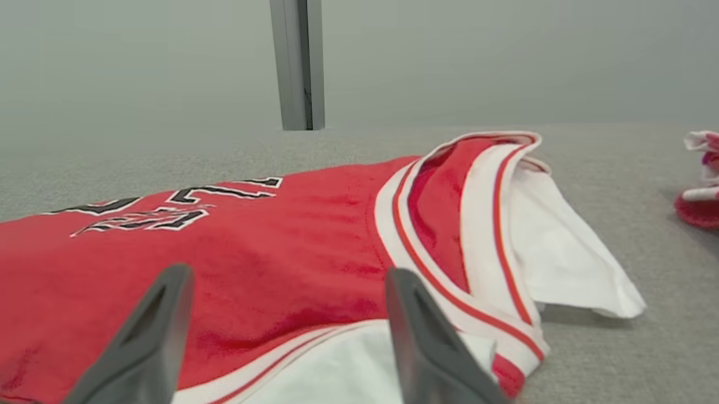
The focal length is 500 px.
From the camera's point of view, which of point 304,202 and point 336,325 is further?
point 304,202

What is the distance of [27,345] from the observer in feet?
0.545

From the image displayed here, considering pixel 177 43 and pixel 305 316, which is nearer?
pixel 305 316

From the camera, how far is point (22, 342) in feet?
0.549

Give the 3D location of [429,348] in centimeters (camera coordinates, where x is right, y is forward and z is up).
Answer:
(1.2, 8.5, -2.5)

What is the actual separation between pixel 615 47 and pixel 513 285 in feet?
1.879

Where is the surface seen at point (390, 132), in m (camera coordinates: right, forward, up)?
(0.024, 0.419, 0.056)

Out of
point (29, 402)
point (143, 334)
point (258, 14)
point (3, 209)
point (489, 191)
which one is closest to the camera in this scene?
point (143, 334)

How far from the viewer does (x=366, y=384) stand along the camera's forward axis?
0.527ft

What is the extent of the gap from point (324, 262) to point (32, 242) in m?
0.136

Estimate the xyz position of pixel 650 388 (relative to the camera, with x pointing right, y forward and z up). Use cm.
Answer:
(10.8, 19.0, -7.0)

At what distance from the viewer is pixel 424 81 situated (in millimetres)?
701

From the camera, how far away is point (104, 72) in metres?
0.691

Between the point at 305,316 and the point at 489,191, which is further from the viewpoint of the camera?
the point at 489,191

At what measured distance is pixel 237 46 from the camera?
0.679 meters

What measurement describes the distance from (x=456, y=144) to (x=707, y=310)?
5.49 inches

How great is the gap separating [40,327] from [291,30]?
0.575m

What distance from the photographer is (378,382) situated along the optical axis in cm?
16.0

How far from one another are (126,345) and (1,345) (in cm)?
13.4

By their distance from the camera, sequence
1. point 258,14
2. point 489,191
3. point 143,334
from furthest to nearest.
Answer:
point 258,14 → point 489,191 → point 143,334

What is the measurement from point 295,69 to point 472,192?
0.508 metres

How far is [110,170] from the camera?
35.5cm

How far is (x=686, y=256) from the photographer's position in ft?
0.856
